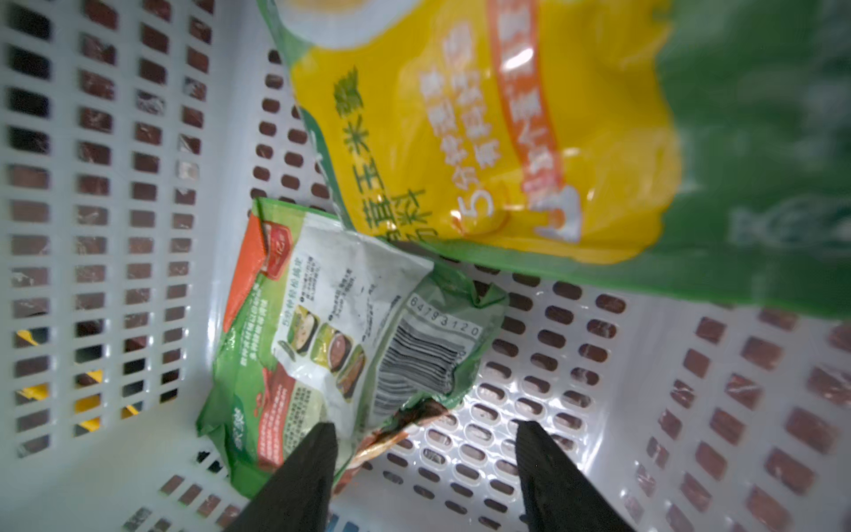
Input: If the picture were reflected across its vertical centre line, is the yellow packet seen at [483, 138] then to the left or right of the crumpled green packet seen at [349, 322]?
Output: left
Input: A person stands opposite the camera, facing it. Is 'reach left from the yellow packet seen at [483, 138]' the right advice for getting the crumpled green packet seen at [349, 322]?
Output: no
Input: If the crumpled green packet seen at [349, 322] and the yellow packet seen at [483, 138] were towed in a line straight toward the camera, would the yellow packet seen at [483, 138] be in front?
Output: yes
Input: If the true camera distance of the crumpled green packet seen at [349, 322] were mistakenly recorded as the distance of the yellow packet seen at [483, 138], would the recorded value for the yellow packet seen at [483, 138] be too high or too low?
Output: too high
